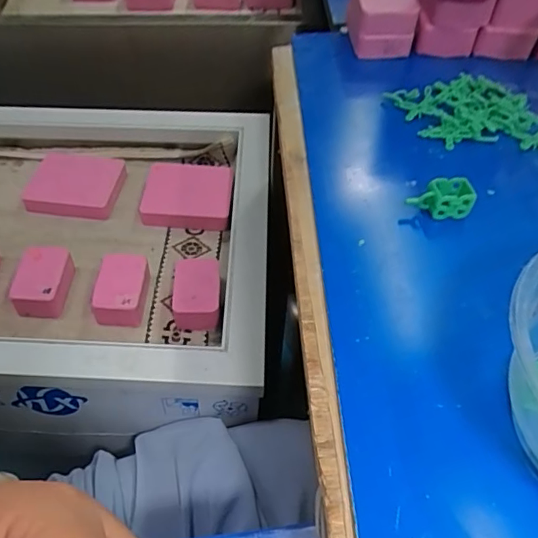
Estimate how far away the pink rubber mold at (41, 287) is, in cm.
52.6
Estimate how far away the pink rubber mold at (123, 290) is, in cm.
52.1
